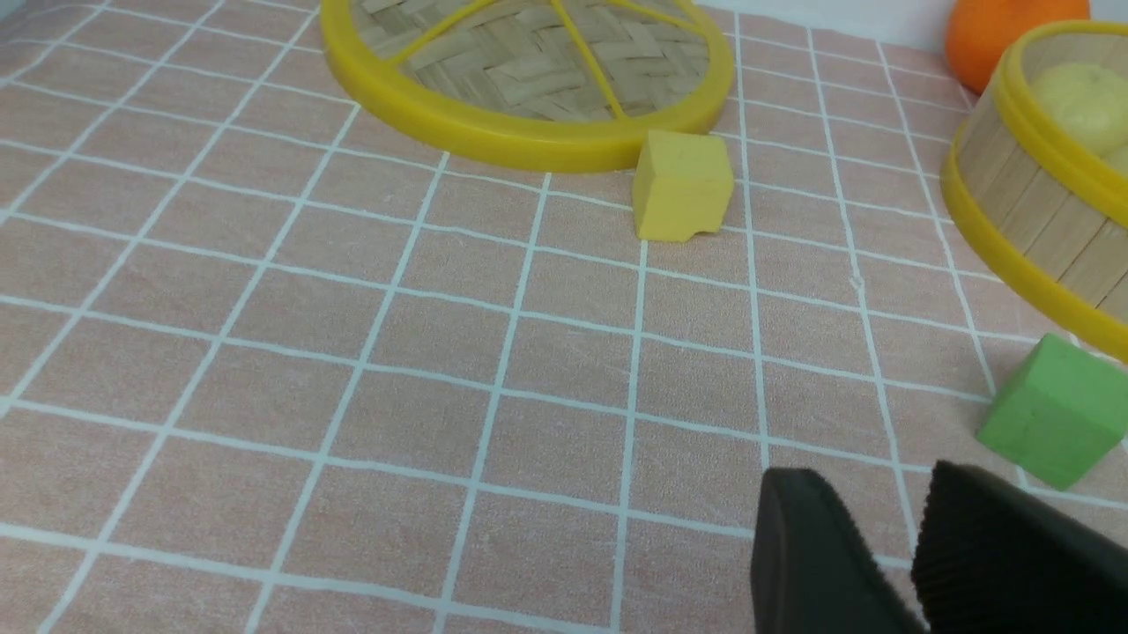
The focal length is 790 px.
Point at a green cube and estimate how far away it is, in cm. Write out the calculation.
Location: (1053, 411)
Edges: (1026, 471), (1097, 357)
Size in pixels = √((1097 - 1026)² + (471 - 357)²) = 134 px
Actual size ≈ 4.8 cm
Depth = focal length · actual size / size in pixels = 790 · 4.8 / 134 = 28.3 cm
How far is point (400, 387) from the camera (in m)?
0.269
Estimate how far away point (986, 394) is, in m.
0.316
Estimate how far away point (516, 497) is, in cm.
24.7
